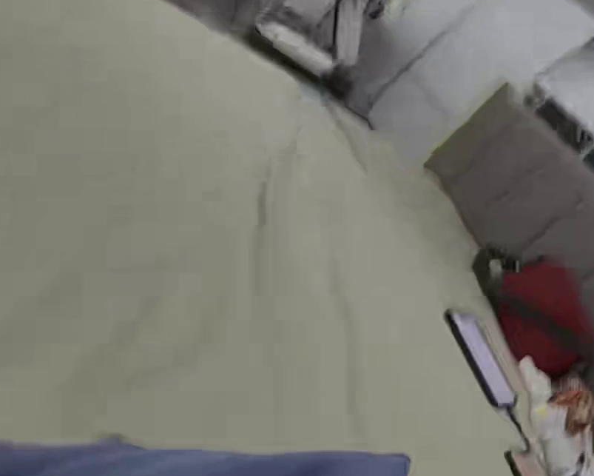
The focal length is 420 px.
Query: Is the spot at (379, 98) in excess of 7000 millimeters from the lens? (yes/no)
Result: No.
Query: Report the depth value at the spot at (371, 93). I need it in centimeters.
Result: About 349.3 centimeters from the camera.
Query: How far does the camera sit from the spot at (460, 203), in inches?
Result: About 42.2 inches from the camera.
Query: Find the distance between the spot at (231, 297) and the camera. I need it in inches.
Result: The spot at (231, 297) sits about 13.1 inches away.
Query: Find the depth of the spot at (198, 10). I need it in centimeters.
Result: It's 291.7 centimeters away.
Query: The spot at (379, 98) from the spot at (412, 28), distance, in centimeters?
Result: About 76.0 centimeters, straight-line.
